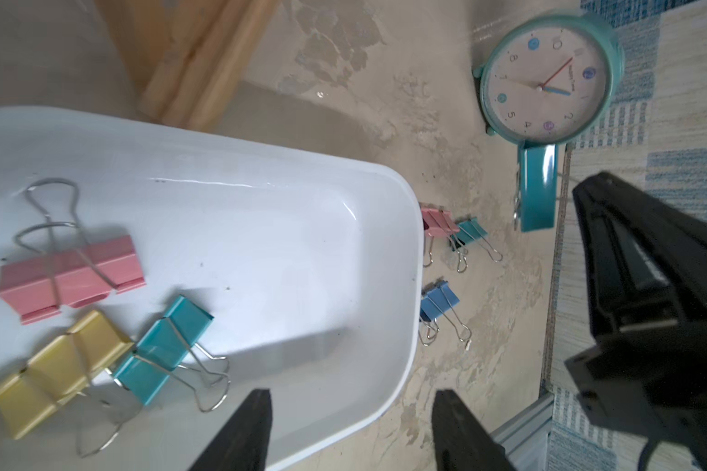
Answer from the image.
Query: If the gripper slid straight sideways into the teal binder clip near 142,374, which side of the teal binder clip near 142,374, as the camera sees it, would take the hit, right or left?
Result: Right
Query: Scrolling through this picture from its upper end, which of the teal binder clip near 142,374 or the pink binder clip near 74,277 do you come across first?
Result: The pink binder clip
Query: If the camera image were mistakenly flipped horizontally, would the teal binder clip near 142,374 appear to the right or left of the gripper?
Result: Right
